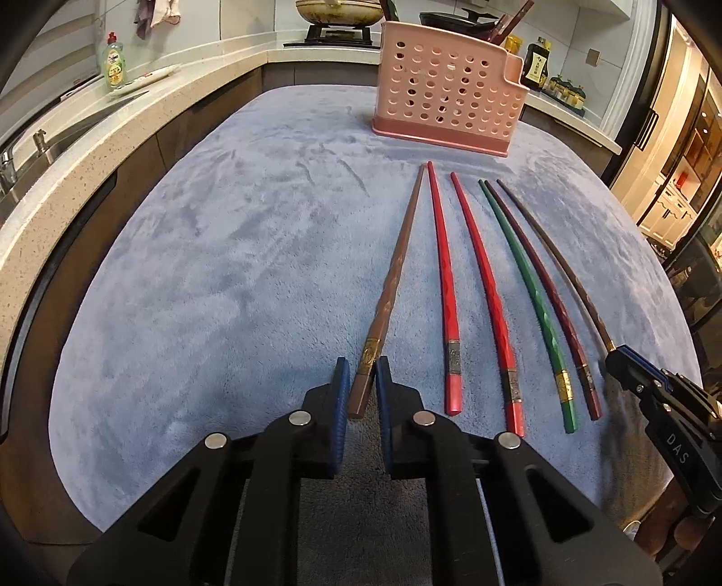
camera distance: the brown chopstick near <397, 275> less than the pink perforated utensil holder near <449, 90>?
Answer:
Yep.
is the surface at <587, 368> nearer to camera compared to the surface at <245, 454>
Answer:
Nope.
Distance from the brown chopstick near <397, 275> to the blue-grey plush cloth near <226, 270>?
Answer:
In the real scene, the blue-grey plush cloth near <226, 270> and the brown chopstick near <397, 275> are separated by 11 centimetres, point to point.
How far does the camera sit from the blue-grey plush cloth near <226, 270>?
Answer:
The distance from the camera to the blue-grey plush cloth near <226, 270> is 16 centimetres.
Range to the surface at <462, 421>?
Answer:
The camera's distance to the surface at <462, 421> comes out to 12 centimetres.
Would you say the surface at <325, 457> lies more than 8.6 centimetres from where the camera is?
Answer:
Nope.
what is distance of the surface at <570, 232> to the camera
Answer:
In this image, the depth of the surface at <570, 232> is roughly 22 centimetres.
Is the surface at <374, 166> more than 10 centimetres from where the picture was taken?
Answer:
Yep.
